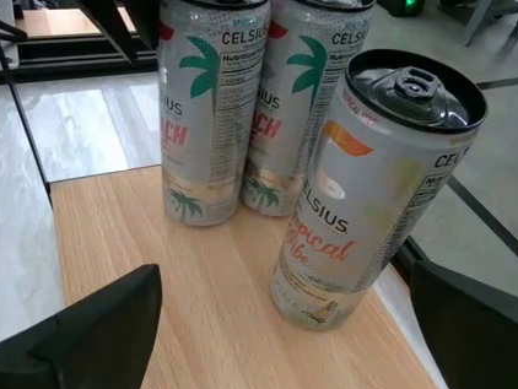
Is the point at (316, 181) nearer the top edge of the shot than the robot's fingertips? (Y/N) Y.
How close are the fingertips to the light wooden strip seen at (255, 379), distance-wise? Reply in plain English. The distance separating the light wooden strip seen at (255, 379) from the fingertips is 14.0 centimetres.
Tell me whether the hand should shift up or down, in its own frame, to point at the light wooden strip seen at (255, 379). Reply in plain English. In the gripper's own frame, the vertical direction toward the light wooden strip seen at (255, 379) is down.
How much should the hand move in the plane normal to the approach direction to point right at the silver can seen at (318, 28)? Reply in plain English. The alignment correction needed for the silver can seen at (318, 28) in the end effector's frame is 2.5 centimetres right and 7.6 centimetres up.
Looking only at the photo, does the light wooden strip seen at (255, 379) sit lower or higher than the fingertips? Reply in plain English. In the photo, the light wooden strip seen at (255, 379) appears lower than the fingertips.
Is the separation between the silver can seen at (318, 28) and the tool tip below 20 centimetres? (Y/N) Y
